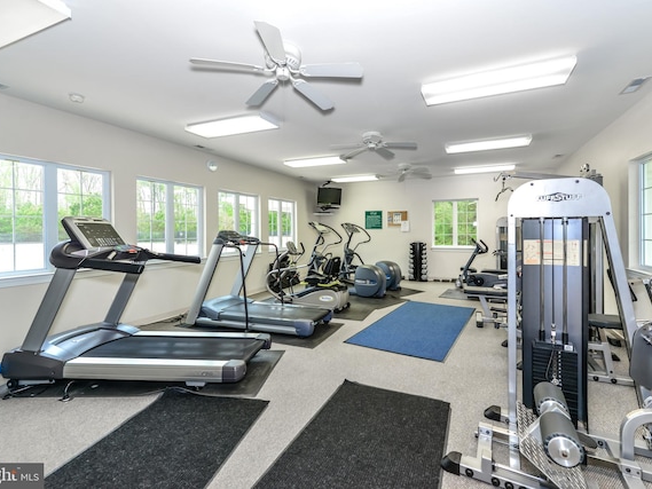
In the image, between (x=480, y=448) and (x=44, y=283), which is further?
(x=44, y=283)

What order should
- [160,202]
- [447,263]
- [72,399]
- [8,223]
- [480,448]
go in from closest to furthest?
[480,448], [72,399], [8,223], [160,202], [447,263]

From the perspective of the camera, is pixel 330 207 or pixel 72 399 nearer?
pixel 72 399

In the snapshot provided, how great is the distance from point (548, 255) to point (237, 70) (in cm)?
280

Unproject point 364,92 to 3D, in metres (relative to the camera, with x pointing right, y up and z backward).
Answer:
(0.39, 1.50, -3.18)

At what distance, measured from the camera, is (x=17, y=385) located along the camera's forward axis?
2753 millimetres

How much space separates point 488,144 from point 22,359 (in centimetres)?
600

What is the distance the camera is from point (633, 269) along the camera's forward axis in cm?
370

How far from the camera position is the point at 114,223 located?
4214mm

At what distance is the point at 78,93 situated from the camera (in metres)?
3.24

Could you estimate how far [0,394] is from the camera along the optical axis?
2.71m

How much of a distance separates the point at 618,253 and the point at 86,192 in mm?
5209

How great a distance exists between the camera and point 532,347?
222 cm

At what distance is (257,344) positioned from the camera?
3.30m

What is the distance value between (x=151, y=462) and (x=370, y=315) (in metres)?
3.65

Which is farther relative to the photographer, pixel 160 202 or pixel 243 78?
pixel 160 202

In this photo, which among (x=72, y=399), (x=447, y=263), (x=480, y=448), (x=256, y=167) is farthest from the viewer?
(x=447, y=263)

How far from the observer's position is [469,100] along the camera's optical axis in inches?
129

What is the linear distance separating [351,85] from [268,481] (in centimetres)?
310

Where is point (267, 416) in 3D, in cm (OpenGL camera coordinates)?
(-42, -125, -237)

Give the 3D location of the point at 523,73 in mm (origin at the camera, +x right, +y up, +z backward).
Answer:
(1677, 1451, -2724)

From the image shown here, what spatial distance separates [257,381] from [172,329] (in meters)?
2.08

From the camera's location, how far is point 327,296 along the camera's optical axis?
537cm
